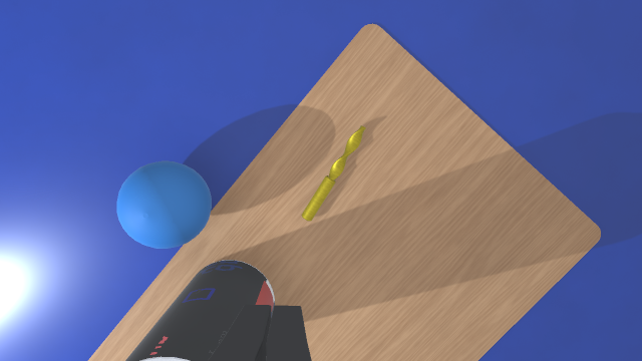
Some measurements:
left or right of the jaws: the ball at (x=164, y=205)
Should be left.
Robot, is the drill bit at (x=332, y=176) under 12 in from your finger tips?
yes
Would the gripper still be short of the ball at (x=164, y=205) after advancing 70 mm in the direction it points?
yes
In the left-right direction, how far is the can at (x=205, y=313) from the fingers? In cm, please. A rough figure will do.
Roughly 5 cm to the left for the can at (x=205, y=313).
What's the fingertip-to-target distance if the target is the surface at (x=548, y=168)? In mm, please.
244 mm, roughly.
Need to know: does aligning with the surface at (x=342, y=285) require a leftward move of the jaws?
no
